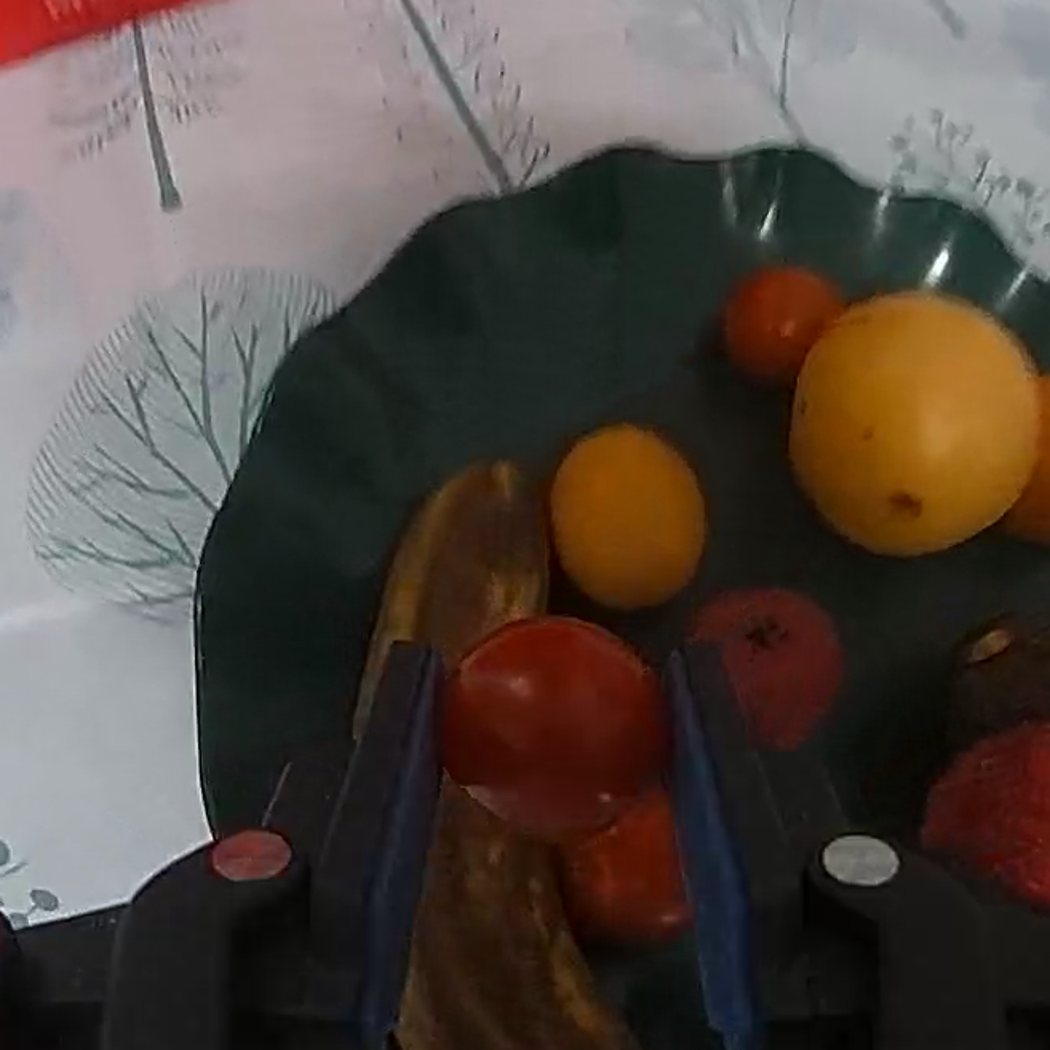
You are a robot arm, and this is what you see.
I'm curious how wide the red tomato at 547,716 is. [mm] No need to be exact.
27

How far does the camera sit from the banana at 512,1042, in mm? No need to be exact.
133

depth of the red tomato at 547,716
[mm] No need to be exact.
108

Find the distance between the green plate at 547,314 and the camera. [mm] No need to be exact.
221

